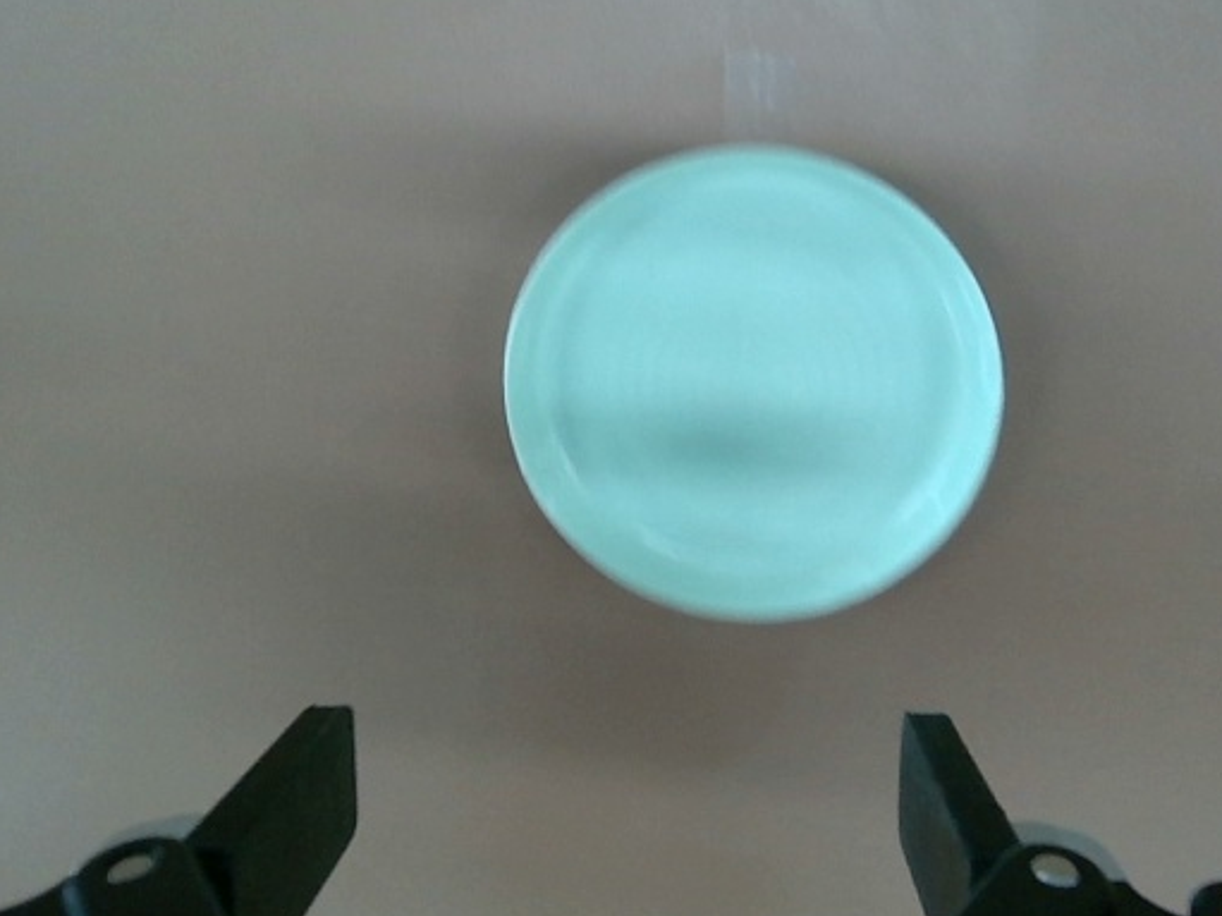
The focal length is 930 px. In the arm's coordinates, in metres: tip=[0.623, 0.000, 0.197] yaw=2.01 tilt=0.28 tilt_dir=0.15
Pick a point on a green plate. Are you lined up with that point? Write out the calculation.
Green plate: pixel (754, 347)
Spot straight below the gripper: (704, 354)
Offset right in the image ~ 0.019 m
Offset up in the image ~ 0.002 m
Image right, in the arm's axes = (cos(yaw), sin(yaw)) = (cos(2.01), sin(2.01)) = (-0.425, 0.905)
Image up, in the arm's axes = (-sin(yaw), cos(yaw)) = (-0.905, -0.425)
Move = offset right * image right + offset up * image up = 0.019 * (-0.425, 0.905) + 0.002 * (-0.905, -0.425) = (-0.010, 0.016) m
New position = tip + move = (0.623, 0.000) + (-0.010, 0.016) = (0.613, 0.016) m
Distance to move = sqrt((-0.010)**2 + 0.016**2) = 0.019 m
Lined up (within 0.02 m)? 0.019 < 0.02, so yes
